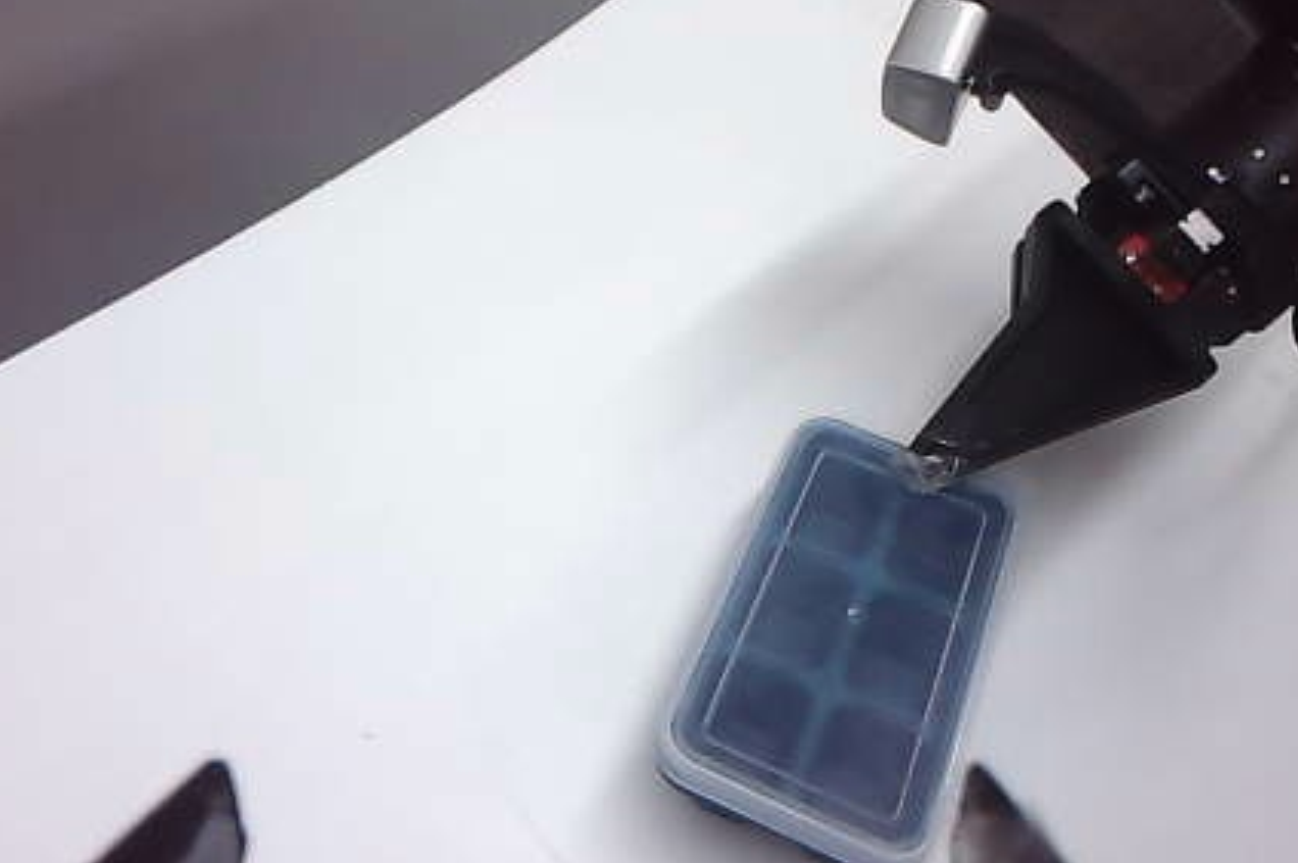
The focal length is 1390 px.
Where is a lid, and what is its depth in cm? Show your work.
Pixel: (846, 622)
Edge pixels: (724, 590), (967, 697)
Apparent size = sqrt((967 - 724)^2 + (697 - 590)^2) = 266 px
Physical size ≈ 6.5 cm
Distance = focal length * physical size / apparent size = 1390 * 6.5 / 266 = 34.0 cm
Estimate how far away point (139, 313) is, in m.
0.402
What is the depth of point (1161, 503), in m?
0.439
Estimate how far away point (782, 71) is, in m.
0.543
